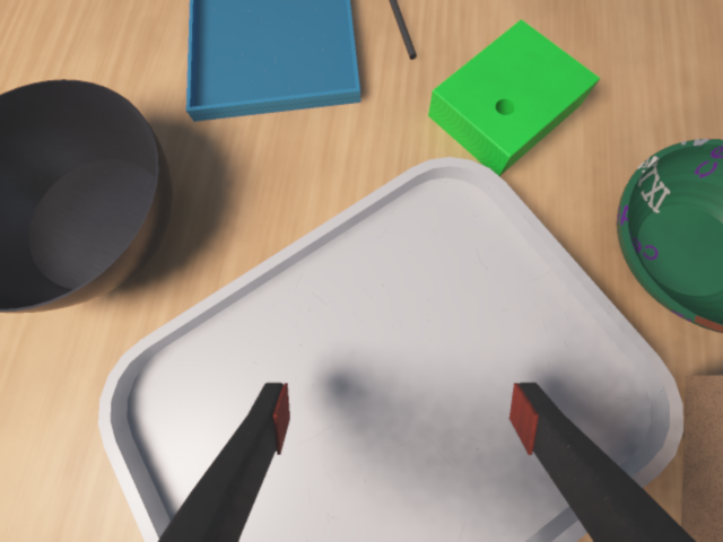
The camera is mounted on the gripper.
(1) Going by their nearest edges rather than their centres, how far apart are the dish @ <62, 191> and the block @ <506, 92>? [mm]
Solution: 168
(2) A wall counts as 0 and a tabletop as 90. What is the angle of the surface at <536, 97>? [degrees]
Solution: 90
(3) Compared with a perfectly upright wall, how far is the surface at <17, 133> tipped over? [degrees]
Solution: 20
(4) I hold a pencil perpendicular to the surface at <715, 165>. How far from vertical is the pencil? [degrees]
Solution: 55
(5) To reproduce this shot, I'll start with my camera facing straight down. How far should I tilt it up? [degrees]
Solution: 16
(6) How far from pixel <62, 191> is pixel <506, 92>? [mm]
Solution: 303
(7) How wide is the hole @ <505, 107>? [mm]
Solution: 12
